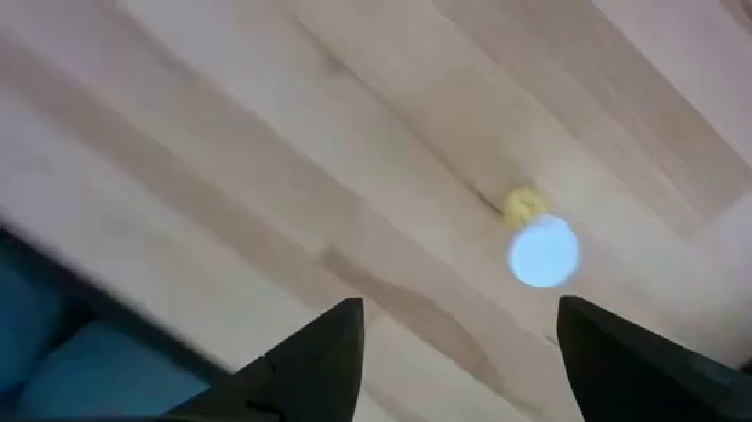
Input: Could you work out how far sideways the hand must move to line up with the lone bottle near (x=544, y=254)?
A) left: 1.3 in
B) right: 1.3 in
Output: B)
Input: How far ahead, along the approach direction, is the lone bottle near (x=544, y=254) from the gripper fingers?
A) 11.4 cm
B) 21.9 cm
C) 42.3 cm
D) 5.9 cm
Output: D)
